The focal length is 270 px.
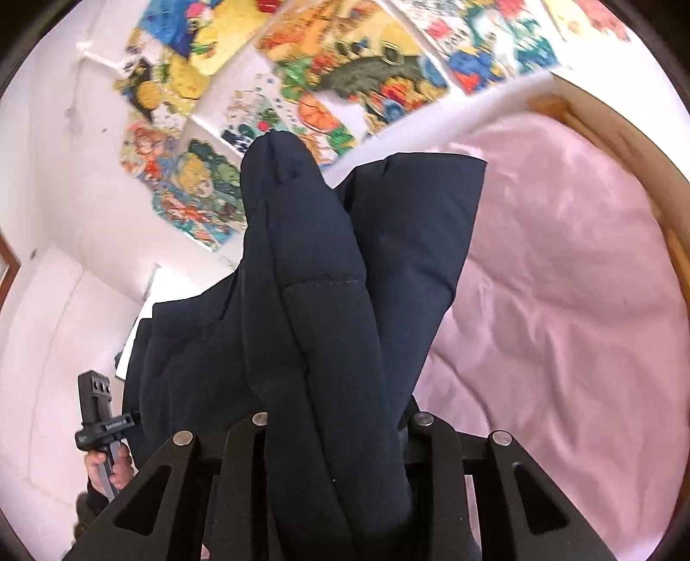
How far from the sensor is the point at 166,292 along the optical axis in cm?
135.9

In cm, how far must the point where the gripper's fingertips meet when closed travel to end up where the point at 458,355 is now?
17.7

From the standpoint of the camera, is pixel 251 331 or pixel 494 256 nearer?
pixel 251 331

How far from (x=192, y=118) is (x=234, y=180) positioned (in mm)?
224

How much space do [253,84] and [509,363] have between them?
2.121 ft

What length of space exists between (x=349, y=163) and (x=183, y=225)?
25.97 inches

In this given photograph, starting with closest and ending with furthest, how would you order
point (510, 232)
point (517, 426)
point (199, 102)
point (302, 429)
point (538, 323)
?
point (302, 429) → point (517, 426) → point (538, 323) → point (510, 232) → point (199, 102)

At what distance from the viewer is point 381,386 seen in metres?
0.071

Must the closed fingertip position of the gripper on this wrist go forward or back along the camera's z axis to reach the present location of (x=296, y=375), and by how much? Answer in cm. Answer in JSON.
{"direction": "back", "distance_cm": 5.4}

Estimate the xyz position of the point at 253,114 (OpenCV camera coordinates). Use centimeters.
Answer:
(-19.4, -41.5, 47.1)

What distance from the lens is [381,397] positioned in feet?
0.226

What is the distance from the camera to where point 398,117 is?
45.5 cm

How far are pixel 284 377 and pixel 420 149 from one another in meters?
0.598

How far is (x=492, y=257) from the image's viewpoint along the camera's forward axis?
0.945ft

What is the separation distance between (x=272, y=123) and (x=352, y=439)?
62.6cm

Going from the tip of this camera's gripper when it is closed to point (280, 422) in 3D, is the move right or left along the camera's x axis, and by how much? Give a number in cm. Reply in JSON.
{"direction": "left", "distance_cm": 1.8}

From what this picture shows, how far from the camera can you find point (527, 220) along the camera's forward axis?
0.789ft

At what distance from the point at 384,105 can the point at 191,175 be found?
0.565 metres

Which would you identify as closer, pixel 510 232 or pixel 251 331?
pixel 251 331

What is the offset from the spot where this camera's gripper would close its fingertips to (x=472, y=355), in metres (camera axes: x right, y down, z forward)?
(0.134, 0.021, 0.115)

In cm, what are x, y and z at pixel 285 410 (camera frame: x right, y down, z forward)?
(-1.6, 3.2, 7.1)

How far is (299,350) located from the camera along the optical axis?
0.076m

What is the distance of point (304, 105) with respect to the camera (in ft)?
1.463

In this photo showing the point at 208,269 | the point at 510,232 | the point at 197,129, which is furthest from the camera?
the point at 208,269

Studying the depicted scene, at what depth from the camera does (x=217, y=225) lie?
2.682 ft

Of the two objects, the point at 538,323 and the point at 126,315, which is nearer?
the point at 538,323

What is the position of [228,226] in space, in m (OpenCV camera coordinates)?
(-0.378, -0.244, 0.821)
